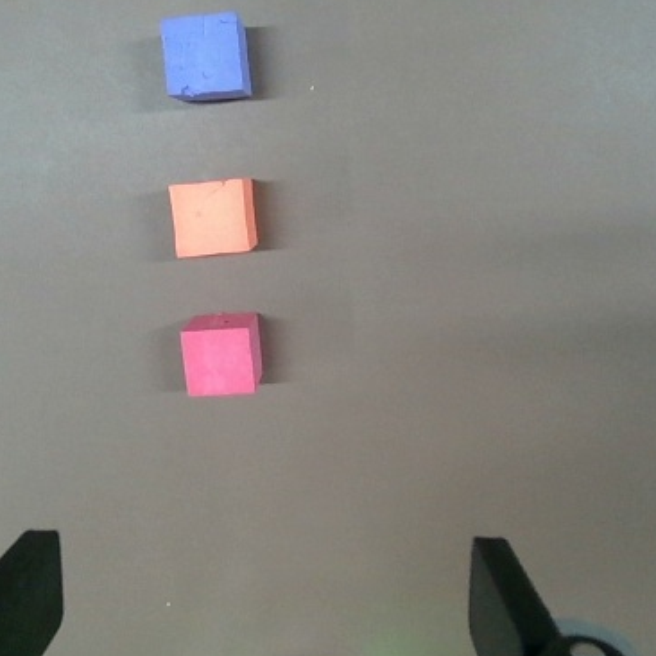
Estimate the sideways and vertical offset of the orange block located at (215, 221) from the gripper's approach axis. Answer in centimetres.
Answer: In the gripper frame, pointing the fingers straight at the orange block located at (215, 221) calls for a shift of 6.8 cm left and 10.2 cm up.
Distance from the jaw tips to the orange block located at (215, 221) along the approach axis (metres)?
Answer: To be level with the orange block located at (215, 221), the gripper must still advance 0.420 m.
